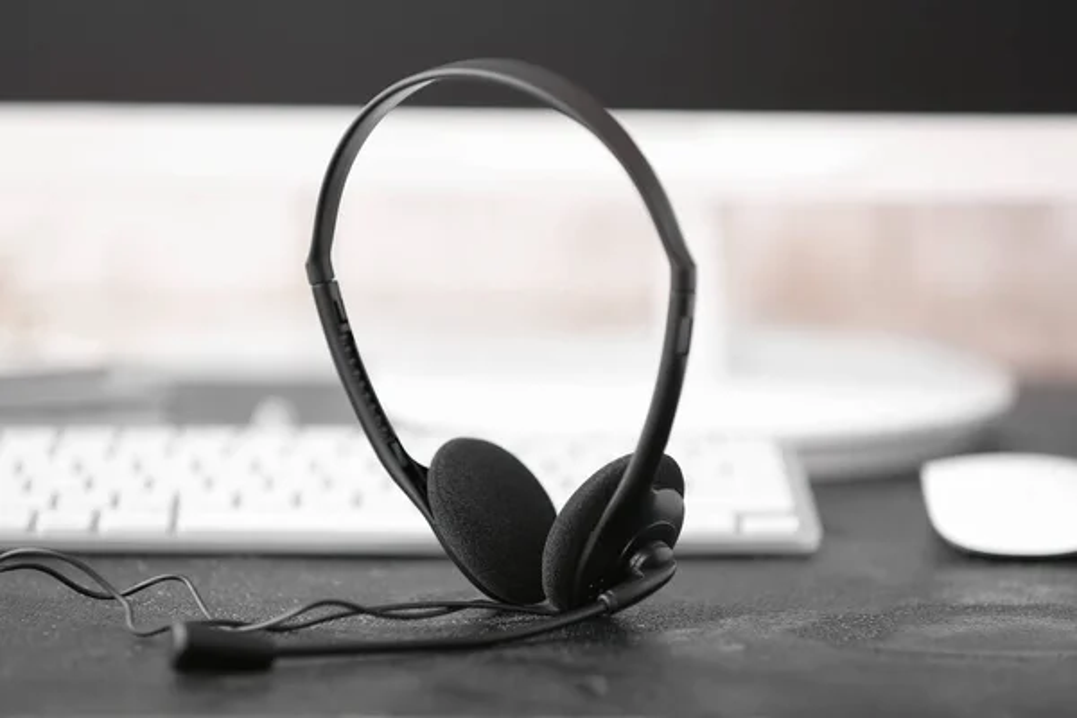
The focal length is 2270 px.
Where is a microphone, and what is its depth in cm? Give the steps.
Position in the image: (264, 650)
Endpoints: (175, 665), (670, 578)
Span in pixels = √((670 - 175)² + (665 - 578)²) = 503 px
Actual span ≈ 16.5 cm
Distance from the camera = focal length · actual span / span in pixels = 2270 · 16.5 / 503 = 74.5 cm
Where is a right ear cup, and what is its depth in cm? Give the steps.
Position in the image: (490, 517)
Endpoints: (455, 438), (530, 602)
Span in pixels = √((530 - 455)² + (602 - 438)²) = 180 px
Actual span ≈ 6.4 cm
Distance from the camera = focal length · actual span / span in pixels = 2270 · 6.4 / 180 = 80.7 cm
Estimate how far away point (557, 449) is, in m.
0.97
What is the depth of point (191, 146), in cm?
106.1
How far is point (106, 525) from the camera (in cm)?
89.7
